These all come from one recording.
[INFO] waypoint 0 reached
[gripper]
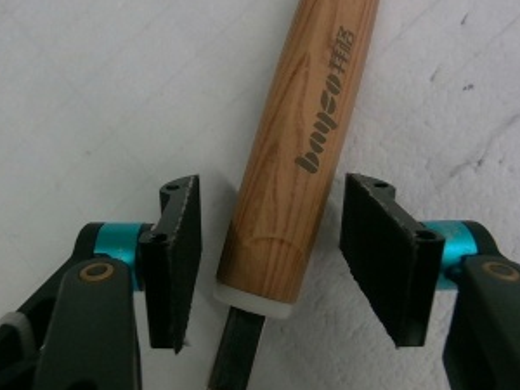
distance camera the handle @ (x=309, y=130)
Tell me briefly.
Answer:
0.099 meters or so.
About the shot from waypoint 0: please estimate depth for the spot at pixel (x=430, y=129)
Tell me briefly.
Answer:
The camera is 0.114 meters from the spot at pixel (x=430, y=129).
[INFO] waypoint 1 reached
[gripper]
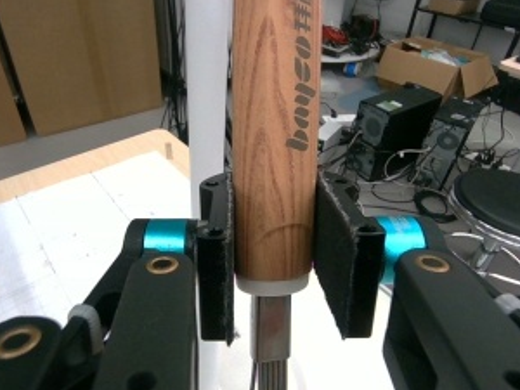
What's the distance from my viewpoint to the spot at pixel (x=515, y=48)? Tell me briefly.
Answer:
It's 2.426 meters away.
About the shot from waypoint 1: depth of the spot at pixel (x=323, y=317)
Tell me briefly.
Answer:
Looks like 0.458 meters.
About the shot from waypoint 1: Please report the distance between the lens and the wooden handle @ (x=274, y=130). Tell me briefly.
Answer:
Around 0.091 meters.
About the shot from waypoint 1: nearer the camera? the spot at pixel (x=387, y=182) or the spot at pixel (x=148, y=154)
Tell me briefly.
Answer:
Should be the spot at pixel (x=148, y=154).
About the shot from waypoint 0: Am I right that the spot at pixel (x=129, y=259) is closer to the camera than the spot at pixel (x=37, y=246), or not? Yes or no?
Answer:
yes
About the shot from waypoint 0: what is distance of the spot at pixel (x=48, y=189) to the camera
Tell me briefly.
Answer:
The camera is 0.120 meters from the spot at pixel (x=48, y=189).
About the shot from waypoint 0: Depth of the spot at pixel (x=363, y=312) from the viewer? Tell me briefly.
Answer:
Maybe 0.111 meters.
